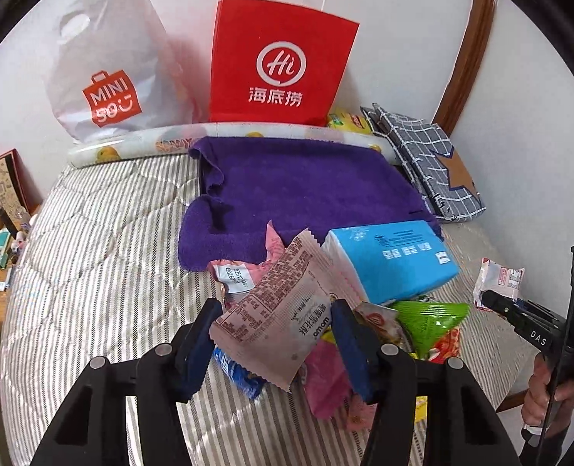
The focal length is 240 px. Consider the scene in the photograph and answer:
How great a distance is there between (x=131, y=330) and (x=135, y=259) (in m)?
0.080

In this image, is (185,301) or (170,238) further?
(170,238)

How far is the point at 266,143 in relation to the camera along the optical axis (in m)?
0.365

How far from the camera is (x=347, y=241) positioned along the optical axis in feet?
0.701

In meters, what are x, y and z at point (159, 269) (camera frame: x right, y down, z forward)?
(-0.130, 0.036, 0.215)

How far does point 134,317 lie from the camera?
0.576 feet

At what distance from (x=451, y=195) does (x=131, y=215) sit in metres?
0.592

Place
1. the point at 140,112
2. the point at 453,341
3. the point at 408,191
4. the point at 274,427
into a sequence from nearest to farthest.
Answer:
1. the point at 274,427
2. the point at 453,341
3. the point at 140,112
4. the point at 408,191

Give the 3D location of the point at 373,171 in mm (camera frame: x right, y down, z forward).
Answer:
(161, -115, 413)

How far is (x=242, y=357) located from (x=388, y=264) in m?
0.160

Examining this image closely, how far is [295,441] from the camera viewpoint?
0.136 metres

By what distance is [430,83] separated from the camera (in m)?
0.507

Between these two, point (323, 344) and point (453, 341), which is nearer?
point (323, 344)

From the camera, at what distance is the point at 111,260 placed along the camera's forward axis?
204 mm

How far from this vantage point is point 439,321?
162 mm

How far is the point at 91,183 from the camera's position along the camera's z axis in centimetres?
26.9

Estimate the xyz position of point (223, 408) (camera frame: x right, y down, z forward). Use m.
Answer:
(-0.049, 0.138, 0.145)

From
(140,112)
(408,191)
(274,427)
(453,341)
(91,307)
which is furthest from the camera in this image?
(408,191)

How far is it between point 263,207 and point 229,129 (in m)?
0.151

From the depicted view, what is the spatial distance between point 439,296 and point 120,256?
15.77 inches

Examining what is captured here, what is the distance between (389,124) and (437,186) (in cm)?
16.3

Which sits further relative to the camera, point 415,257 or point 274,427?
point 415,257

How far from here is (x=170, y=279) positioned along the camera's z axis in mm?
211
